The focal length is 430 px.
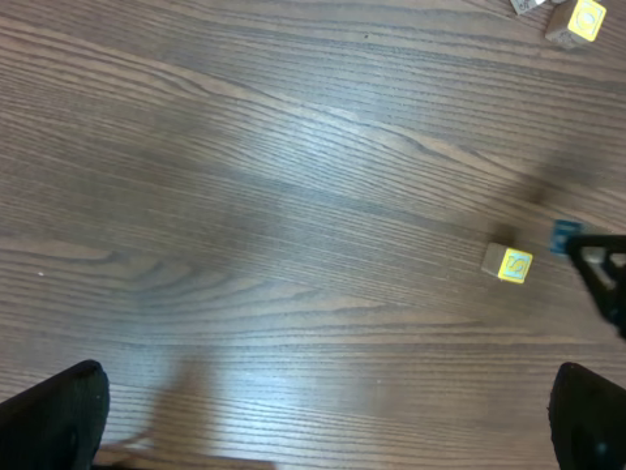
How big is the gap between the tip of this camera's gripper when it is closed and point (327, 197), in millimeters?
297

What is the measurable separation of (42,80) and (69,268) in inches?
5.93

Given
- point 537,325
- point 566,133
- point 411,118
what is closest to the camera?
point 411,118

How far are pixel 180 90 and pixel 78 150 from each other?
0.095 m

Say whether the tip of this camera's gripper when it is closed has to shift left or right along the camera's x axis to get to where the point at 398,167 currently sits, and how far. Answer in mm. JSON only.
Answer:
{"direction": "right", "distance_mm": 78}

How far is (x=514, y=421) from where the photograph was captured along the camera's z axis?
46.5cm

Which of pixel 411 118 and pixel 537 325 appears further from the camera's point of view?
pixel 537 325

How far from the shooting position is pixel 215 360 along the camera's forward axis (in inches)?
15.56

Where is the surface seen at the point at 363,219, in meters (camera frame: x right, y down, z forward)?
(0.047, -0.014, 0.394)

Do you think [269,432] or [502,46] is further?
[269,432]

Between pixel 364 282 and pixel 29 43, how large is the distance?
1.105 feet

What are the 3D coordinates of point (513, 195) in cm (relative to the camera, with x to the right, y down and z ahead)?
(19.8, -3.9, 41.4)

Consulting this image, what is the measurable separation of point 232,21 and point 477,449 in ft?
1.630

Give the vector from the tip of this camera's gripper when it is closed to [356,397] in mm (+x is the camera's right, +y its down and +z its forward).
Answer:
(43, 131, 332)

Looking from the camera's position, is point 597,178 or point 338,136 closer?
point 338,136

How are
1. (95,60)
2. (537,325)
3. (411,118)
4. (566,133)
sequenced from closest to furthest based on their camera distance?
(95,60) < (411,118) < (566,133) < (537,325)

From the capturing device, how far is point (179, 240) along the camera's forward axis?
37.0cm

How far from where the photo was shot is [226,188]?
36.8 cm

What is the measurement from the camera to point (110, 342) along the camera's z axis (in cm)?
37.6

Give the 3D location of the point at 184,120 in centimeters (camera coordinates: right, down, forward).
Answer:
(-10.6, -9.4, 35.3)

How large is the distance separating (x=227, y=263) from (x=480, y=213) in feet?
0.811

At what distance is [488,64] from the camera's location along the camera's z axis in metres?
0.386

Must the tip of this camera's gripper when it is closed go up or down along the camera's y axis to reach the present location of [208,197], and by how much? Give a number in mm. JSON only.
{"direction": "up", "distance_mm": 66}

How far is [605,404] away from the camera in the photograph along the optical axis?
0.244ft

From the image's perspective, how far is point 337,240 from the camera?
39.3 centimetres

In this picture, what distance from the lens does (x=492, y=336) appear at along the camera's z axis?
0.440 metres

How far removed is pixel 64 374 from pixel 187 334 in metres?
0.315
